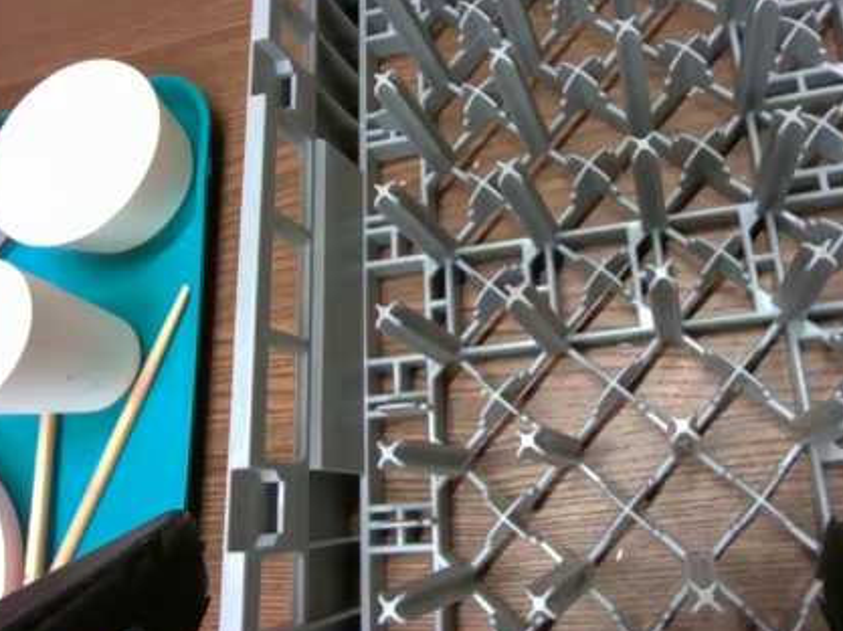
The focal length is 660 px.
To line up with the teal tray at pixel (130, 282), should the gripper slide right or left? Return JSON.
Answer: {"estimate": "left"}
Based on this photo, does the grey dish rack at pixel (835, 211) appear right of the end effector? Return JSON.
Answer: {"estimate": true}
